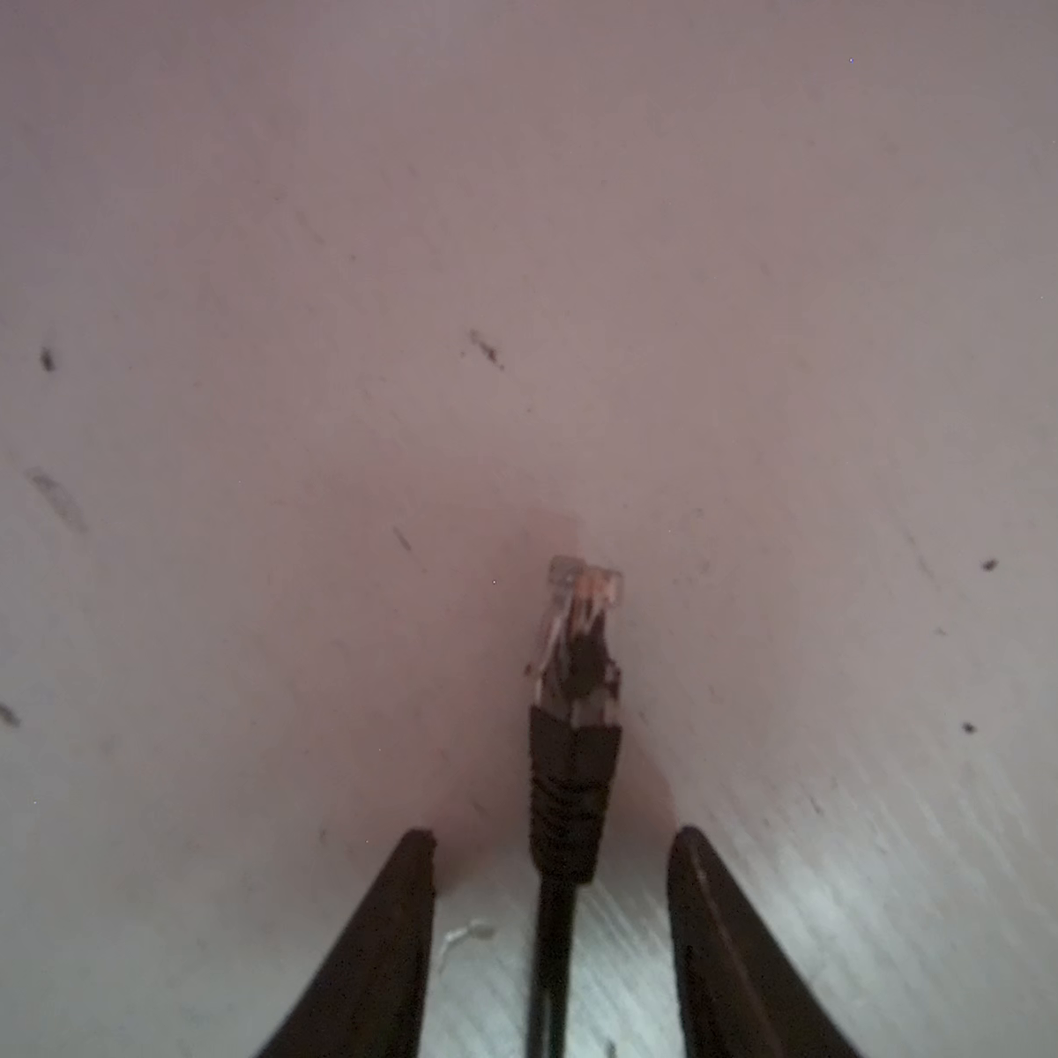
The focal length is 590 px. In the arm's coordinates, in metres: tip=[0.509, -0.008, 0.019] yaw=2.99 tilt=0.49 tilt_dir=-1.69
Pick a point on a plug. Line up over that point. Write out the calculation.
Plug: pixel (577, 631)
Going straight down, the gripper lands at: (535, 865)
Gap right in the image ~ 0.007 m
Gap up in the image ~ 0.035 m
Image right, in the arm's axes = (cos(yaw), sin(yaw)) = (cos(2.99), sin(2.99)) = (-0.989, 0.151)
Image up, in the arm's axes = (-sin(yaw), cos(yaw)) = (-0.151, -0.989)
Move = gap right * image right + gap up * image up = 0.007 * (-0.989, 0.151) + 0.035 * (-0.151, -0.989) = (-0.012, -0.034) m
New position = tip + move = (0.509, -0.008) + (-0.012, -0.034) = (0.497, -0.042) m
Distance to move = sqrt((-0.012)**2 + (-0.034)**2) = 0.036 m
Already lined up (within 0.02 m)? 0.036 >= 0.02, so no
